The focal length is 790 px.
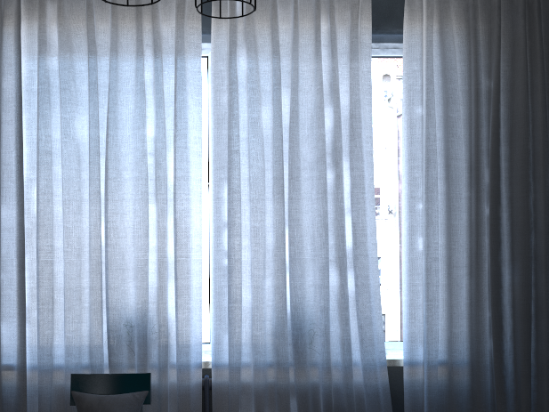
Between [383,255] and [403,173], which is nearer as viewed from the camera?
[403,173]

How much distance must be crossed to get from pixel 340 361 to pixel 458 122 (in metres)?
1.39

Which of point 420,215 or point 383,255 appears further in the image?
point 383,255

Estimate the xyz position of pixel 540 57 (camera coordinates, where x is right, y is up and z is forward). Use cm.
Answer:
(139, 77, 427)

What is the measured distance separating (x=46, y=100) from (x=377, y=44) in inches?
75.1

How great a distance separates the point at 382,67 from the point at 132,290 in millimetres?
1946

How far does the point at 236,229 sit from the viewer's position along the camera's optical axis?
13.4 ft

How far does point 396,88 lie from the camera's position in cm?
468

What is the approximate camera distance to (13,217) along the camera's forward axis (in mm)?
4056

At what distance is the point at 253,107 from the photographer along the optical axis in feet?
13.6

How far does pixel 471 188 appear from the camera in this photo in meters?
4.23

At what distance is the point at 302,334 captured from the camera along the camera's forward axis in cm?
405

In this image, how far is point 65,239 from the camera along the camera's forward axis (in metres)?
4.01

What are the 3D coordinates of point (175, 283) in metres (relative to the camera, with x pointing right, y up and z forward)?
(-0.51, -0.40, 4.03)

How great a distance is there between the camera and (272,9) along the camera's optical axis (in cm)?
418

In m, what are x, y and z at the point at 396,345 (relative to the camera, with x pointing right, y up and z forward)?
(0.70, -0.81, 4.54)

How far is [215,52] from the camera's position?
4190 mm

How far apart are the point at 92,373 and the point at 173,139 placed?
1.28 m

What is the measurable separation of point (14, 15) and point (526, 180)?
2.80m

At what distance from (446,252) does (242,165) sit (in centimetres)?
117

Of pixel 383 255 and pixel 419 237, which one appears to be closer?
pixel 419 237
